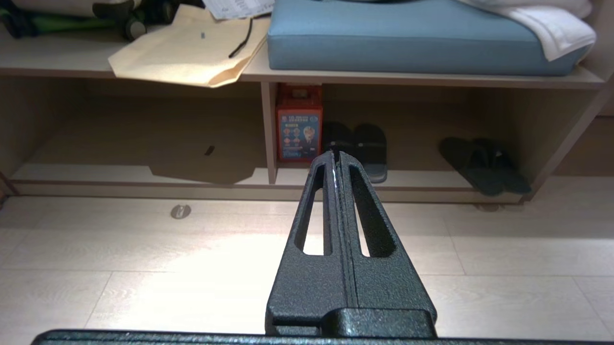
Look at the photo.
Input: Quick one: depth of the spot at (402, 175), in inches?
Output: 38.8 inches.
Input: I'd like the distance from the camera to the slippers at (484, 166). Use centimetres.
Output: 98.2 centimetres.
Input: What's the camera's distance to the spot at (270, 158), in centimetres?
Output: 87.9 centimetres.
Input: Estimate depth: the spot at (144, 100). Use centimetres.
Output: 124.2 centimetres.
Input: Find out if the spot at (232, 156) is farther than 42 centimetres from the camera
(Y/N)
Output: Y.
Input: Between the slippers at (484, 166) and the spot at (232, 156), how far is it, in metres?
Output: 0.810 metres.
